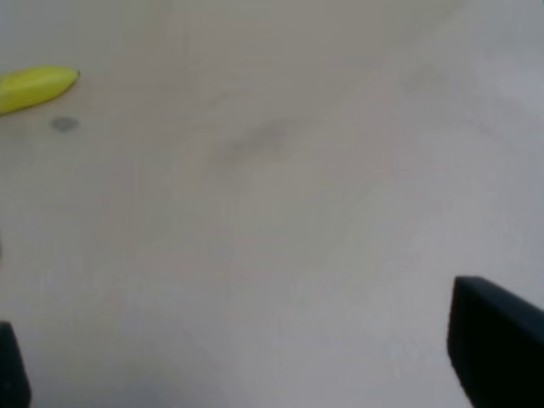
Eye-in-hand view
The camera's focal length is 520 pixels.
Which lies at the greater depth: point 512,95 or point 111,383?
Point 512,95.
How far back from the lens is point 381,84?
About 0.440 m.
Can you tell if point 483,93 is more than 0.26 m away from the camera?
Yes.
